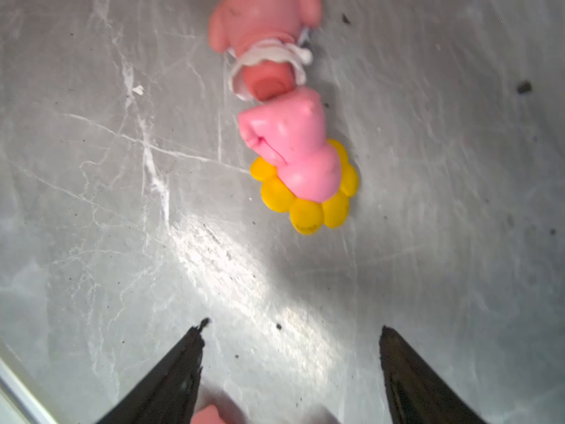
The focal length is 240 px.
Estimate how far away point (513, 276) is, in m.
0.128
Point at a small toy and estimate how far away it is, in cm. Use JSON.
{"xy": [307, 175], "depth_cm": 11.2}
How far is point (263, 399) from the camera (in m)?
0.147
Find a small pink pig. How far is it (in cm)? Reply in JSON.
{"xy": [283, 125], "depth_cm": 10.3}
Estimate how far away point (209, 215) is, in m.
0.150
